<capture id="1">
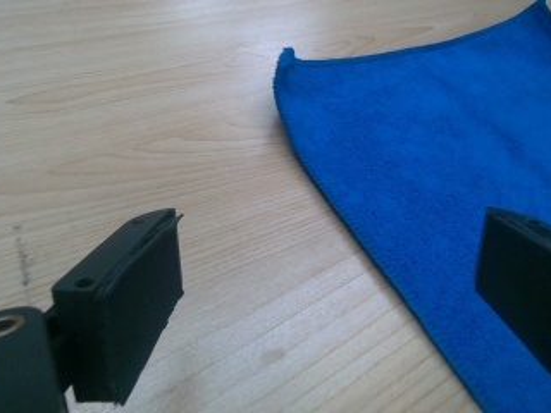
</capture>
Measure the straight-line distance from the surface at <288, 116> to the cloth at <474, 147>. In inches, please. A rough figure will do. 5 inches
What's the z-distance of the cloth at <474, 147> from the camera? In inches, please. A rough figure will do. 9 inches
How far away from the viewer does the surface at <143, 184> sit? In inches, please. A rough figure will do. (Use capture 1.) 7 inches
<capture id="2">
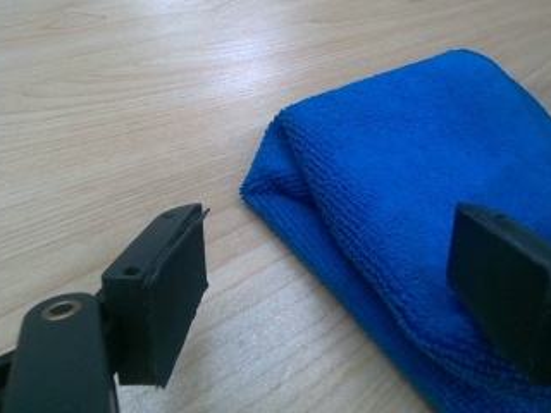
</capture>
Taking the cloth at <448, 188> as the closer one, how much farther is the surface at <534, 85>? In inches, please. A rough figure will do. 4 inches
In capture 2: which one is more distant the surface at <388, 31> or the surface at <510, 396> The surface at <388, 31>
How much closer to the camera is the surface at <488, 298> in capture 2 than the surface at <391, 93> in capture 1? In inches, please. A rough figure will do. 7 inches
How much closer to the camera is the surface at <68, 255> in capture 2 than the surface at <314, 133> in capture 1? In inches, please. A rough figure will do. 3 inches
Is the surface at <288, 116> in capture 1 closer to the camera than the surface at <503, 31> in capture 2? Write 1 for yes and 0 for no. 1
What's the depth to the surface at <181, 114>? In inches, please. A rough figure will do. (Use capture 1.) 8 inches
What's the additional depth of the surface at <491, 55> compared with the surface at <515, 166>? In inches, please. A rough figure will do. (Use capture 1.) 3 inches
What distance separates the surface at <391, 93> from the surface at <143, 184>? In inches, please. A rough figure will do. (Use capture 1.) 7 inches
